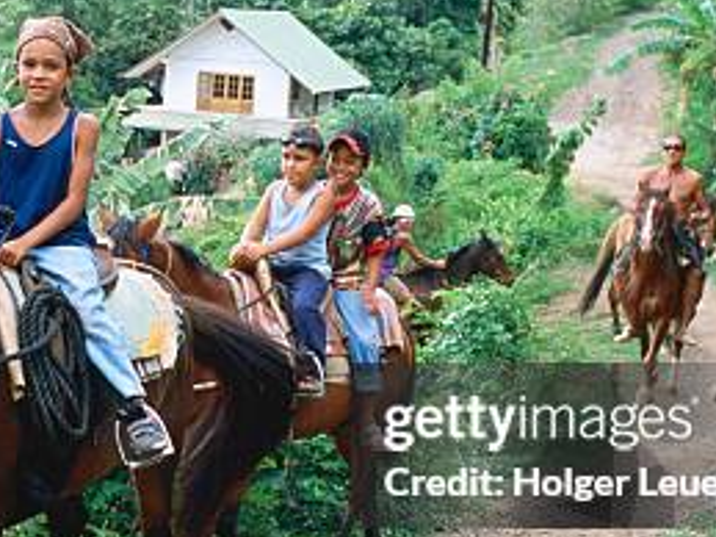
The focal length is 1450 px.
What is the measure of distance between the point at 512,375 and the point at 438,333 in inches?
24.1

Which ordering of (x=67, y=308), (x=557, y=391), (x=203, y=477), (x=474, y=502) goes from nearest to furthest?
(x=67, y=308)
(x=203, y=477)
(x=474, y=502)
(x=557, y=391)

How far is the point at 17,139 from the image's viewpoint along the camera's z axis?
538cm

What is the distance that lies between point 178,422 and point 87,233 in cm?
117

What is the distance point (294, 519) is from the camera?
8641 mm

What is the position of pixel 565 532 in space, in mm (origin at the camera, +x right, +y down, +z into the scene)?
(1320, 1697, 9506)

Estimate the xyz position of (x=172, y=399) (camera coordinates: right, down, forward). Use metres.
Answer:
(-0.81, 0.58, 6.33)

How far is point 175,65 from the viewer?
135ft

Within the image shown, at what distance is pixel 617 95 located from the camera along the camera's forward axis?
37776 mm

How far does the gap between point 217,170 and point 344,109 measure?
8024mm

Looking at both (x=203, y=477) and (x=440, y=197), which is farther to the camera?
(x=440, y=197)

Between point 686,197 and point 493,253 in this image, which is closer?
point 686,197

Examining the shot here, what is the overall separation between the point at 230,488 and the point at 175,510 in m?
0.30

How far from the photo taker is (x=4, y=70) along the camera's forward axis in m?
13.4

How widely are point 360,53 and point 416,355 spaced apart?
3476cm

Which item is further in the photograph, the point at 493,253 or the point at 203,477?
the point at 493,253

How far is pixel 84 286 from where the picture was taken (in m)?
5.48

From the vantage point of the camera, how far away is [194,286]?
767 cm

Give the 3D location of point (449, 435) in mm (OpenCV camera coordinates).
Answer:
(600, 1116, 9778)

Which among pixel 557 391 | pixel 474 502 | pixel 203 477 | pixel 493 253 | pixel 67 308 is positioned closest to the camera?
pixel 67 308

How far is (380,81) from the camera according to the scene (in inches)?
1709

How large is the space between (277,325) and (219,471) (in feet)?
3.47

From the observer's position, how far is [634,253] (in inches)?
489
